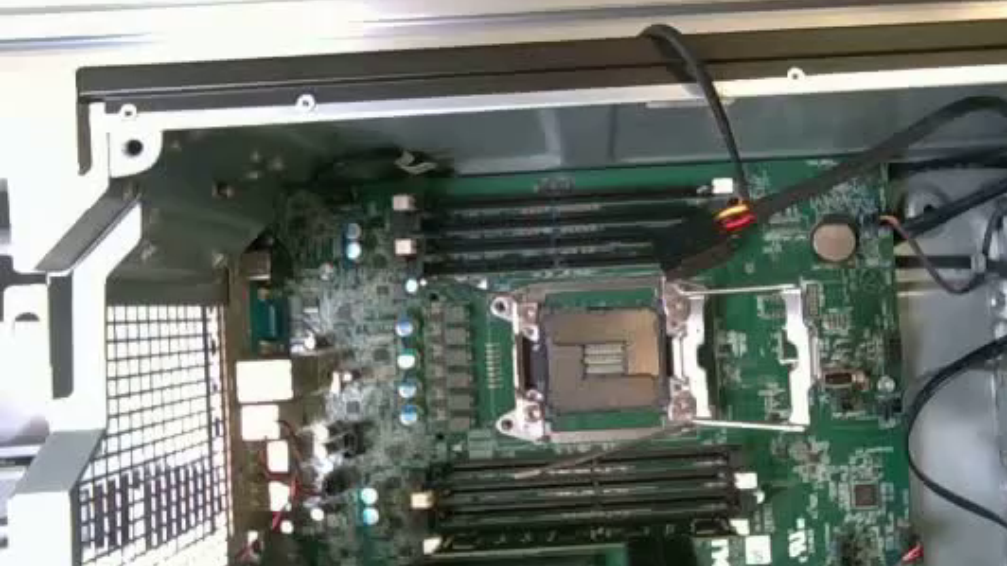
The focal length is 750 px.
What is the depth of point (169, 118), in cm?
20.9
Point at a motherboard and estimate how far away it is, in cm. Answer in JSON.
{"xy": [540, 400], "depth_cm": 35.6}
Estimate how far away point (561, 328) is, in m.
0.358
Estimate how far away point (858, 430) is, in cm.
36.0
